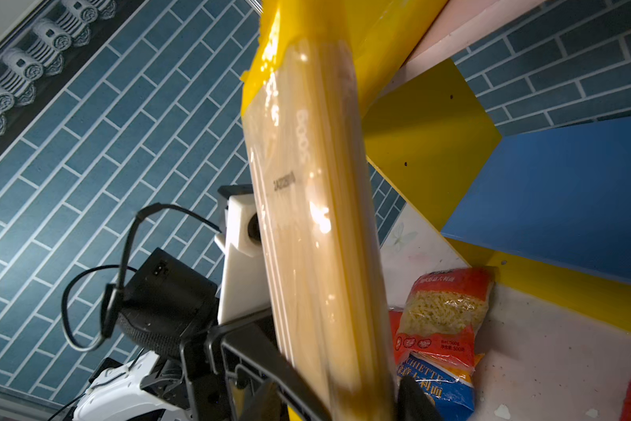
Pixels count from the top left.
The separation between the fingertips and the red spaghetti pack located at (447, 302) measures 0.45 m.
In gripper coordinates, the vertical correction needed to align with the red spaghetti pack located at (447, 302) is 0.23 m down.
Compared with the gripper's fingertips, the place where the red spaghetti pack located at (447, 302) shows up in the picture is higher.
